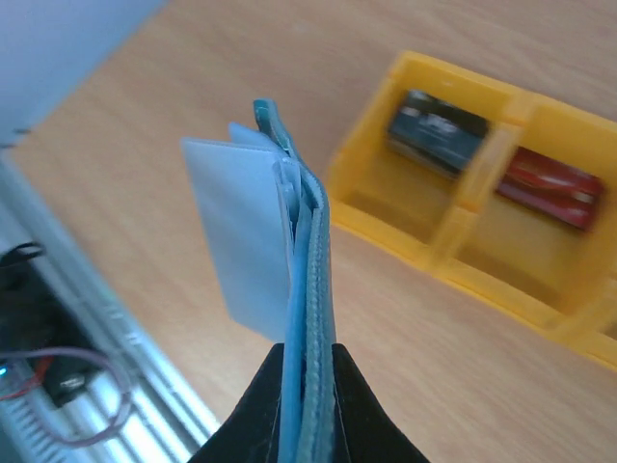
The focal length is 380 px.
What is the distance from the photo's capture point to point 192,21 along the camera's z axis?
1.714 ft

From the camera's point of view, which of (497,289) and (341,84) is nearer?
(497,289)

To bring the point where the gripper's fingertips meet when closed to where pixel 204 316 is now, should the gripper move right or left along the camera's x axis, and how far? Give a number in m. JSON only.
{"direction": "left", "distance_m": 0.108}

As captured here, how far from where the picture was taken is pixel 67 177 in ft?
1.596

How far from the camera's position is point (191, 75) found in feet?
1.629

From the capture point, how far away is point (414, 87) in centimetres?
38.6

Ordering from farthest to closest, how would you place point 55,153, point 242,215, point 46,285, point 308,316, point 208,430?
1. point 55,153
2. point 46,285
3. point 208,430
4. point 242,215
5. point 308,316

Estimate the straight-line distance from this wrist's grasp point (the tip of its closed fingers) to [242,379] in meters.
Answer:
0.314

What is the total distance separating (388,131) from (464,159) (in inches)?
3.15

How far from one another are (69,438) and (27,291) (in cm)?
16.7

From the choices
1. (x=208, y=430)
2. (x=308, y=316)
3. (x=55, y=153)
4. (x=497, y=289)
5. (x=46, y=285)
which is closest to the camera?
(x=308, y=316)

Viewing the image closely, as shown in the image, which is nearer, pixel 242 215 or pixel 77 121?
pixel 242 215

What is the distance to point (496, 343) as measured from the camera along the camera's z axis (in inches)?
13.72

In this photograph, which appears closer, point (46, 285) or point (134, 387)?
point (134, 387)

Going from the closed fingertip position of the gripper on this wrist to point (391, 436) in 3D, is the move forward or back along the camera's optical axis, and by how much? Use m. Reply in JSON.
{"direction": "back", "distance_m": 0.042}

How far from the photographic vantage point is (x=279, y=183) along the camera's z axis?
12.3cm

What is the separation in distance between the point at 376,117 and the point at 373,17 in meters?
0.196

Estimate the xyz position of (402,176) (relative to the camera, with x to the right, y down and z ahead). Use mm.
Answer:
(103, -56, 405)

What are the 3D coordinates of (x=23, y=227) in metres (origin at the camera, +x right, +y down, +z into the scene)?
(-0.359, -0.002, 0.477)

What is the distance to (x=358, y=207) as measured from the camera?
402 millimetres

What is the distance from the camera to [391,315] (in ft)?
1.220

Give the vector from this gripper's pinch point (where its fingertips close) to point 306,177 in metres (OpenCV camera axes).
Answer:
(-0.001, -0.050, 0.024)

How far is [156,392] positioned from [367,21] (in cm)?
49.5

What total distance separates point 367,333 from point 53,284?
370 mm

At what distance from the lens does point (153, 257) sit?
434 mm

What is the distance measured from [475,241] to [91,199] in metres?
0.450

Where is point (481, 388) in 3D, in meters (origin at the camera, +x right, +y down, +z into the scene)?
(0.159, 0.145, 0.341)
